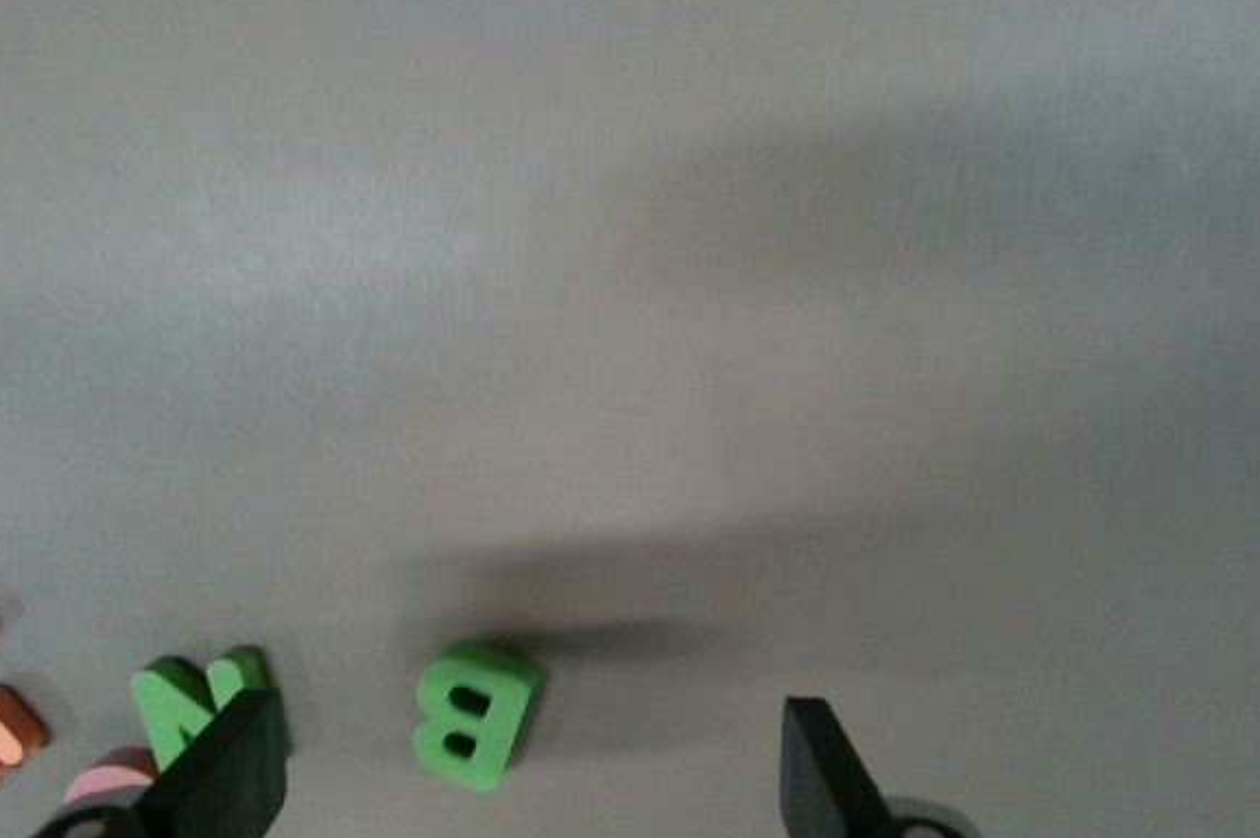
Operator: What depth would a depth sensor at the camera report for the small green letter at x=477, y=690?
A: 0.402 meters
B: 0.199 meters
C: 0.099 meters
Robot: B: 0.199 meters
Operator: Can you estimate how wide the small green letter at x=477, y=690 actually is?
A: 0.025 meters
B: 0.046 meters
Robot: A: 0.025 meters
